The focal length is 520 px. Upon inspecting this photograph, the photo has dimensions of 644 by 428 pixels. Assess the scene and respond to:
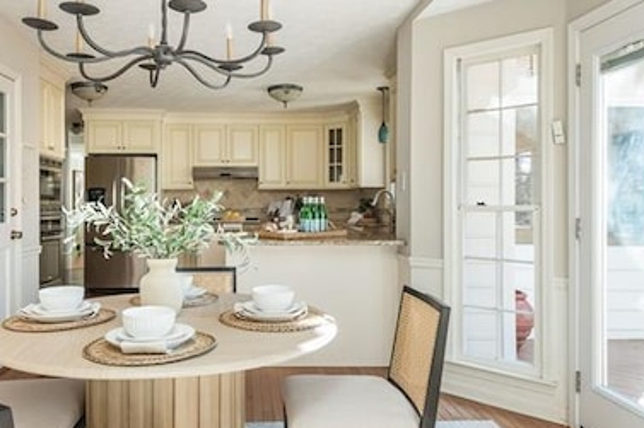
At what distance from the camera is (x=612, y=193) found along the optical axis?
257cm

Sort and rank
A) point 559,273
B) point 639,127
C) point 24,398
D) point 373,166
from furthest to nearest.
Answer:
point 373,166 → point 559,273 → point 639,127 → point 24,398

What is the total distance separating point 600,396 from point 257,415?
165cm

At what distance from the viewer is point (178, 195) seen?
6540mm

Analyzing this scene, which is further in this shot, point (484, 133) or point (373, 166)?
point (373, 166)

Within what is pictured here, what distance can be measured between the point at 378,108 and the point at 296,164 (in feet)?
4.29

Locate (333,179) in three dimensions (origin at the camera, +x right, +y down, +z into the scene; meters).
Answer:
(0.12, -0.43, 6.55)

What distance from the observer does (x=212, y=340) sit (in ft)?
4.96

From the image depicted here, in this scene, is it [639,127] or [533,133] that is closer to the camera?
[639,127]

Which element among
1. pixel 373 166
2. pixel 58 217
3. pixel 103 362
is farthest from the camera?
pixel 373 166

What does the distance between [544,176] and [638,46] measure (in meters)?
0.75

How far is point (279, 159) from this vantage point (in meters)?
6.53

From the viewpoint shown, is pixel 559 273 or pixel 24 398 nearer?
pixel 24 398

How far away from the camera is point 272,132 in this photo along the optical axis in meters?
6.53

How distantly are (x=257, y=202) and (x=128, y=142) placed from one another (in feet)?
5.98

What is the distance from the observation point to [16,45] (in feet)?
11.0

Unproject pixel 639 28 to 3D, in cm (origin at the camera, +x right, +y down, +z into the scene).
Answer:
(130, -78, 233)

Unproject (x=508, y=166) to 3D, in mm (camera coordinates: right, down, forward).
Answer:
(1022, -271, 3068)

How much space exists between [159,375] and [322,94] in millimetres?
4790

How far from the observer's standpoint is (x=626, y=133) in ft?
8.16

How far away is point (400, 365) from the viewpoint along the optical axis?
1.98 m

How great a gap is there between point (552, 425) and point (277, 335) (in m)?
1.90

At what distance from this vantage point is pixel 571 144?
2792 mm
